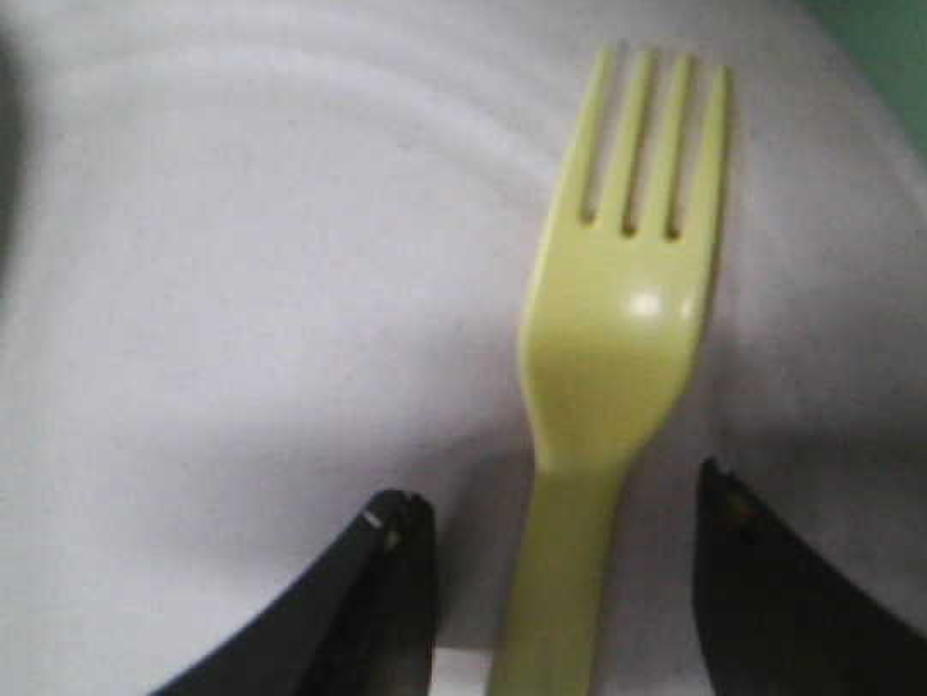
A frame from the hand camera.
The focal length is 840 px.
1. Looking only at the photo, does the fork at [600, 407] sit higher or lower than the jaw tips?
higher
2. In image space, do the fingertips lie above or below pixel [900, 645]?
above
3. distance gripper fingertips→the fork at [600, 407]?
0.020 metres
